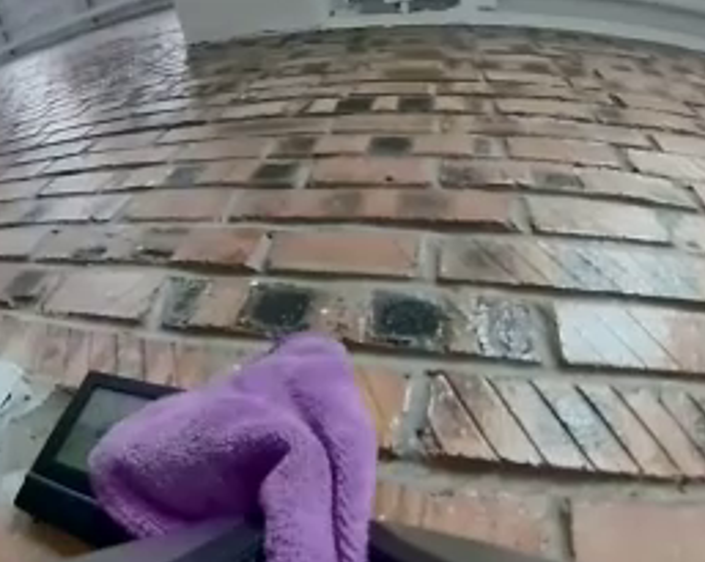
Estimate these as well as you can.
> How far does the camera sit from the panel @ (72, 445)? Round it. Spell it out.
seventeen centimetres
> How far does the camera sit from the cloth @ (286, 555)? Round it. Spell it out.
eight centimetres
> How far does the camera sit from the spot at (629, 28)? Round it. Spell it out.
eighty-four centimetres
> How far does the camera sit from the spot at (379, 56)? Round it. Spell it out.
sixty-seven centimetres
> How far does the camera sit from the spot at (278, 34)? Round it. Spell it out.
ninety-three centimetres
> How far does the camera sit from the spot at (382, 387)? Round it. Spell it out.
twenty centimetres
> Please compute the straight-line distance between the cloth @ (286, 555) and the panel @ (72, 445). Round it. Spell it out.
fifteen centimetres
